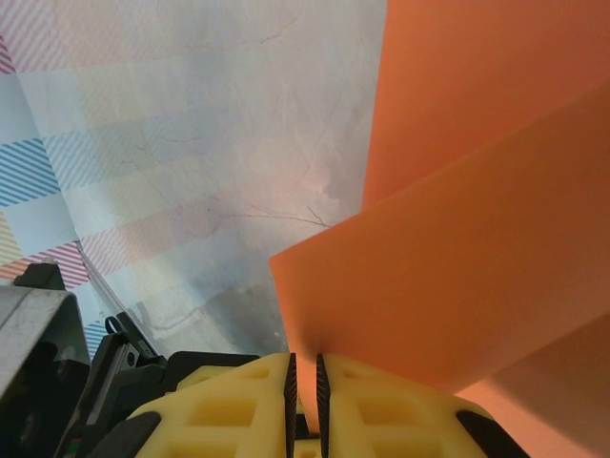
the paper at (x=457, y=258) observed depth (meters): 0.066
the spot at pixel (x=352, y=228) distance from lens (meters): 0.069
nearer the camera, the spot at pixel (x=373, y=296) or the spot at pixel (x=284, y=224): spot at pixel (x=373, y=296)
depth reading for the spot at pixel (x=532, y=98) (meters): 0.060
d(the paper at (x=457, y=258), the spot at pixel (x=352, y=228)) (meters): 0.019
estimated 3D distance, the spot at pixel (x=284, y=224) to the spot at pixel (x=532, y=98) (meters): 0.084
